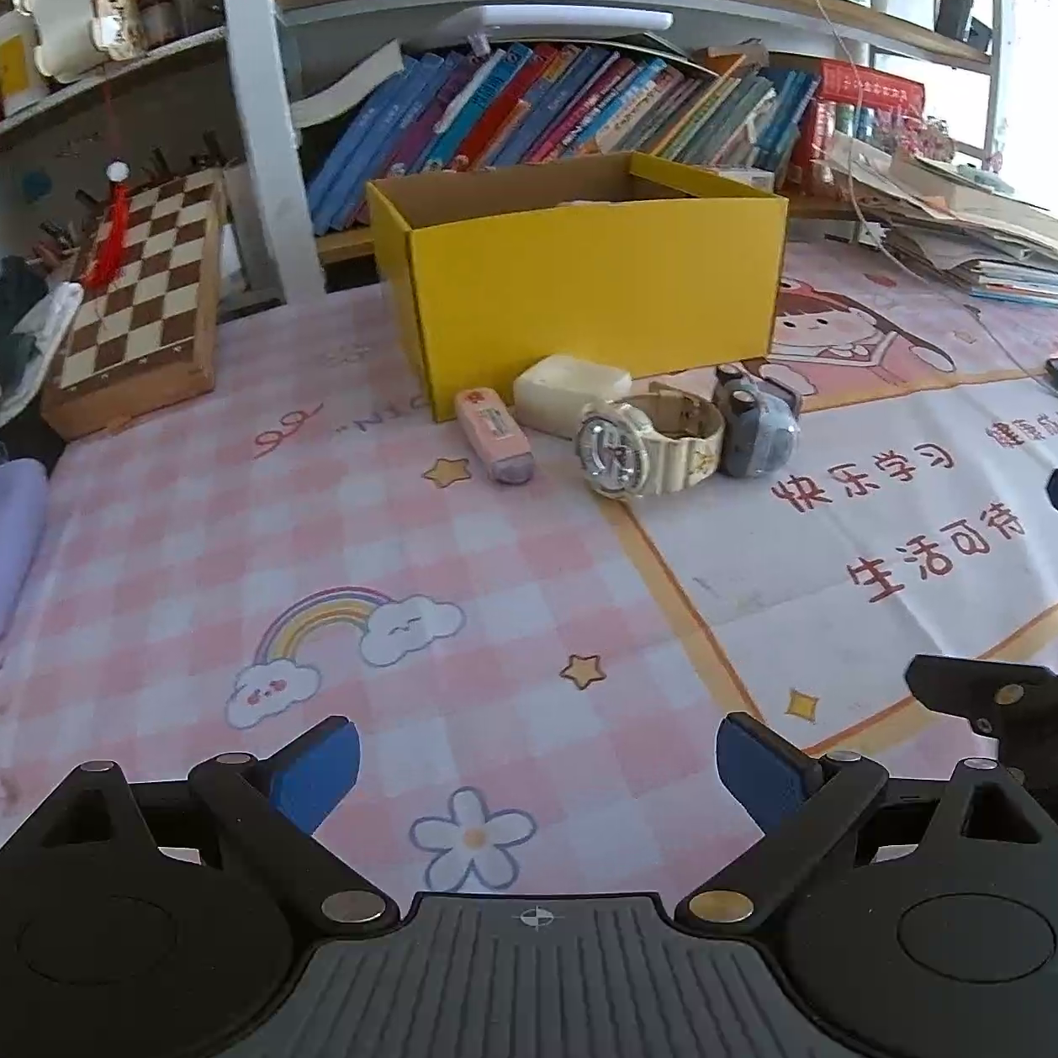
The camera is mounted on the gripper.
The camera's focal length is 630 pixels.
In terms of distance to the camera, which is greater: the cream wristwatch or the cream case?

the cream case

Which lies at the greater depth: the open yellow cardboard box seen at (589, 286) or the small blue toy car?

the open yellow cardboard box

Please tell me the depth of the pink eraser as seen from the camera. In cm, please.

31.3cm

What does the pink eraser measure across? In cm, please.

2.7cm

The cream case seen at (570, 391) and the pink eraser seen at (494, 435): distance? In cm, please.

4.6cm

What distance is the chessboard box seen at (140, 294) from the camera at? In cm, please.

39.4cm

